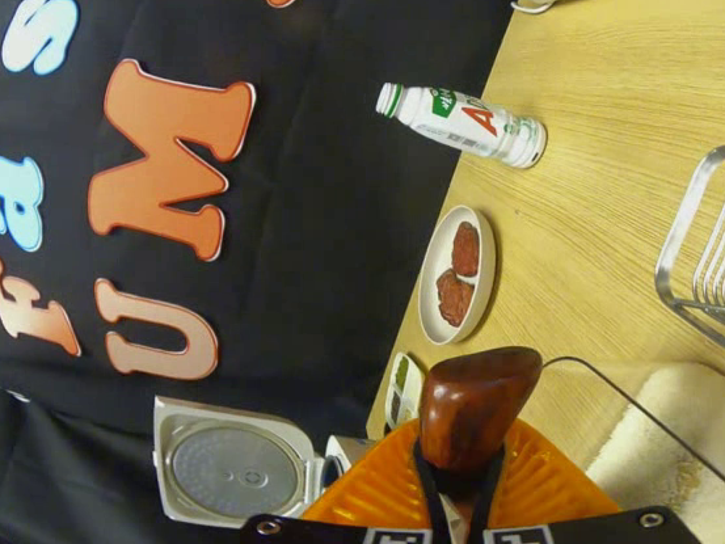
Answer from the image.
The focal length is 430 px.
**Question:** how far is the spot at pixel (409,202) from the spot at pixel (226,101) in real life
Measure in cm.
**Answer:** 40.3 centimetres

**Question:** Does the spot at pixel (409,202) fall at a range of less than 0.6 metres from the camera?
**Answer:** no

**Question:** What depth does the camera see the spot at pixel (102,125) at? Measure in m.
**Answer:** 0.644 metres

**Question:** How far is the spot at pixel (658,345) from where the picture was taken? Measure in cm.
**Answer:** 24.5 centimetres

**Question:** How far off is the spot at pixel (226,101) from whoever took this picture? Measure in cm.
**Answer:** 65.6 centimetres

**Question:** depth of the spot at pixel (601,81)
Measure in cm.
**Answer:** 33.9 centimetres

